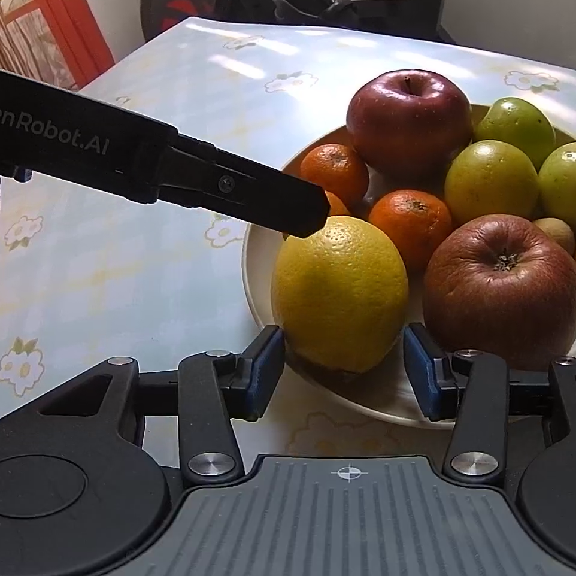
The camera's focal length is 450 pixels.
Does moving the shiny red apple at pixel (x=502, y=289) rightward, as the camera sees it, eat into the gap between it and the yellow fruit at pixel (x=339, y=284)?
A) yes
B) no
B) no
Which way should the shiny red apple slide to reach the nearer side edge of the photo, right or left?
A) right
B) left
A) right
